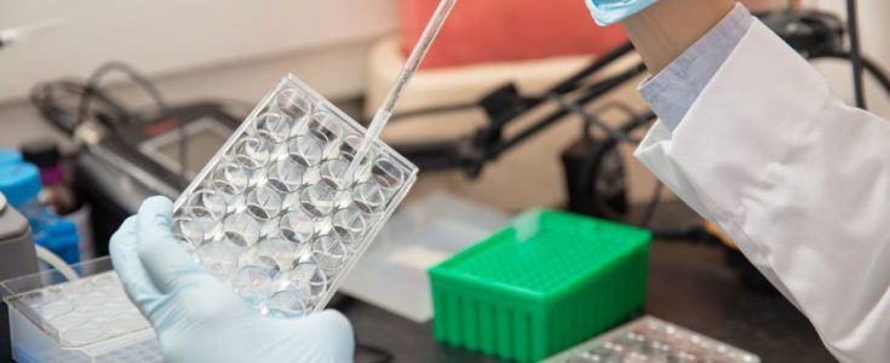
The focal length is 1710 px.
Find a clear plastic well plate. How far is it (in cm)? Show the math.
Position in the image: (290, 201)
Opposite edges: (222, 278), (357, 124)
Apparent size = sqrt((357 - 222)^2 + (278 - 124)^2) = 205 px
Physical size ≈ 10.6 cm
Distance = focal length * physical size / apparent size = 1710 * 10.6 / 205 = 88.4 cm
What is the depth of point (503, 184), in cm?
131.8
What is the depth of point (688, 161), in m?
0.86
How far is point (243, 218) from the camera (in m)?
0.88
